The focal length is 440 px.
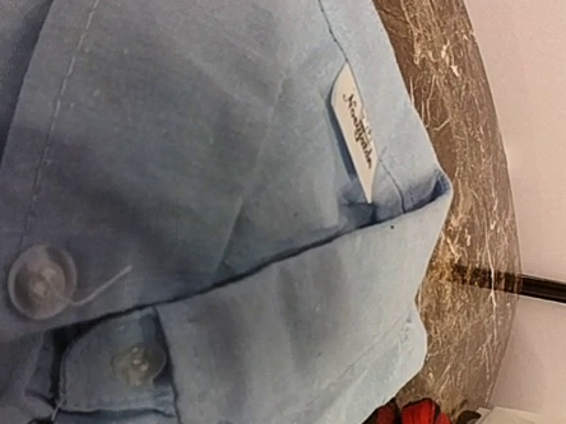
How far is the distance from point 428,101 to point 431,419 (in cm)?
21.5

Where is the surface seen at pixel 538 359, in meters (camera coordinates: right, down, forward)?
(0.501, 0.270, 0.715)

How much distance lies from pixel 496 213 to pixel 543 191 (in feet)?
0.519

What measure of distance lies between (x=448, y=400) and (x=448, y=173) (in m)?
0.257

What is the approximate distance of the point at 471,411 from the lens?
54.6 centimetres

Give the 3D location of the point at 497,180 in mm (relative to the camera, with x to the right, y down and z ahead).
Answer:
(256, -41, 479)

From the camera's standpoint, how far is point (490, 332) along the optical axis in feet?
1.808

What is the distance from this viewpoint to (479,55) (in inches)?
15.72

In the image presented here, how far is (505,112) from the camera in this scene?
487 mm

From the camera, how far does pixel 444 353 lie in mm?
377

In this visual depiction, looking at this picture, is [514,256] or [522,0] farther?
[514,256]

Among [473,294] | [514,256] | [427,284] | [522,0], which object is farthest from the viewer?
[514,256]

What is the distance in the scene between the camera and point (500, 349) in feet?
2.148

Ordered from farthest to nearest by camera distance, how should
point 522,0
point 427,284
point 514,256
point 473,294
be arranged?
point 514,256
point 473,294
point 522,0
point 427,284

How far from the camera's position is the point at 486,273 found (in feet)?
1.559

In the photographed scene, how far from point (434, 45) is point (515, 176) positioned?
14.52 inches

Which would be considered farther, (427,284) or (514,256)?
(514,256)

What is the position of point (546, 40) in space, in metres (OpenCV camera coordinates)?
(0.274, -0.180, 0.375)

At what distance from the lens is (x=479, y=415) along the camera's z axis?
556 mm

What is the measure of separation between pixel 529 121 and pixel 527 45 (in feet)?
0.383

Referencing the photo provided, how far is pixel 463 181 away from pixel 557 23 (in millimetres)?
200

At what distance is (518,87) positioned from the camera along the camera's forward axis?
1.463 feet
